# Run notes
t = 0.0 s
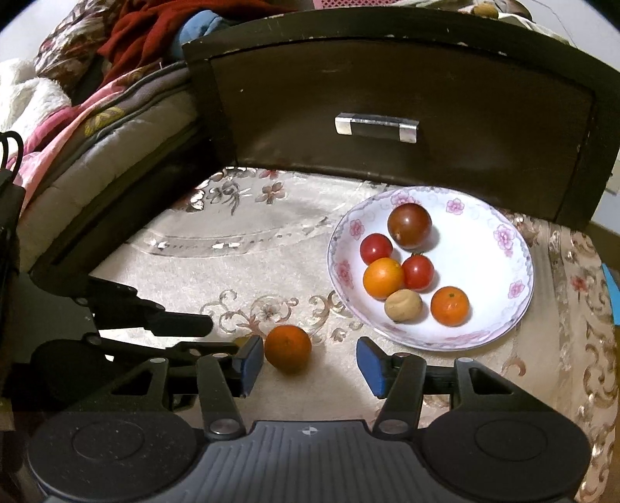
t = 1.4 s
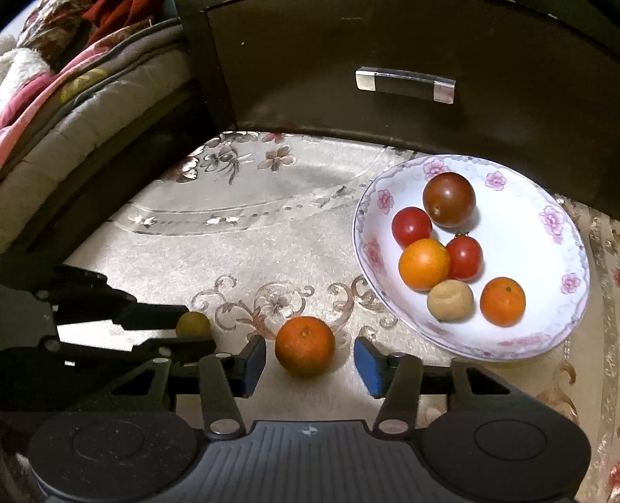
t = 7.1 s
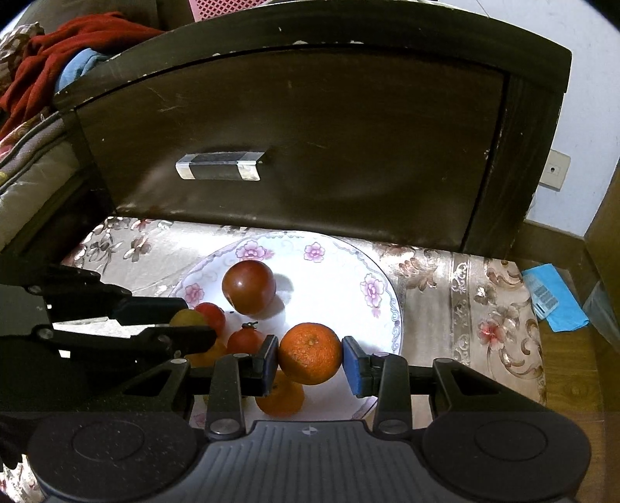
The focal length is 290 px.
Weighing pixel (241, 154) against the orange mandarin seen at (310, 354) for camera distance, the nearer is the orange mandarin seen at (310, 354).
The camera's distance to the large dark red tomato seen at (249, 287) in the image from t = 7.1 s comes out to 0.205 metres.
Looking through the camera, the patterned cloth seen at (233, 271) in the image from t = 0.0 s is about 0.288 metres away.
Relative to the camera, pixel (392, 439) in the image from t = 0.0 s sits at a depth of 0.053 metres.
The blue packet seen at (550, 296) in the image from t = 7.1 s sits 0.515 metres from the camera.
